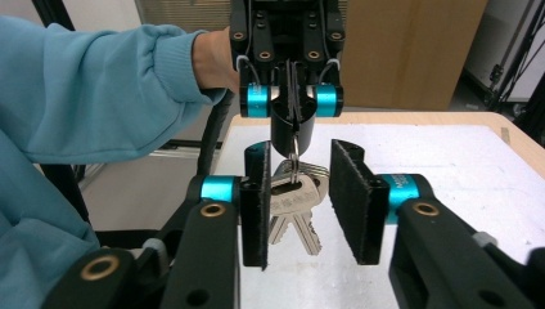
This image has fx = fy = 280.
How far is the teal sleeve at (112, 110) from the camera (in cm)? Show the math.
True span ≈ 14.5 cm
Edges: (112, 32), (112, 160)
Apparent span = 160 - 32 = 128 px
Depth = focal length * true span / apparent span = 280 * 14.5 / 128 = 31.7 cm
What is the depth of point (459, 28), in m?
1.618
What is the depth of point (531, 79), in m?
1.574
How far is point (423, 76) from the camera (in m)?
1.807
